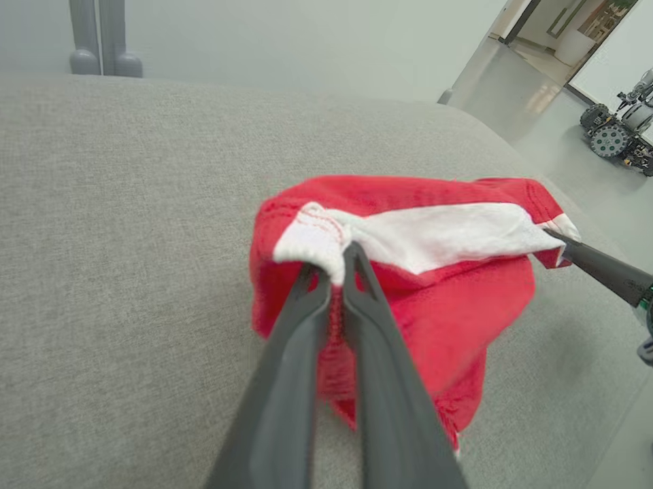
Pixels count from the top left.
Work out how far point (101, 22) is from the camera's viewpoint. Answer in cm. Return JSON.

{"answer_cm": 50.8}

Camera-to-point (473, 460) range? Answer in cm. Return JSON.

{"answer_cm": 20.3}

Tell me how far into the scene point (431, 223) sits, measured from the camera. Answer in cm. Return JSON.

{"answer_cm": 18.1}

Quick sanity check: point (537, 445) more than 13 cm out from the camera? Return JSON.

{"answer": true}

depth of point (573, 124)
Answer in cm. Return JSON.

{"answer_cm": 249.2}

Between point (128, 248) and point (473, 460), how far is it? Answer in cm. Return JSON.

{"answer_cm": 24.4}

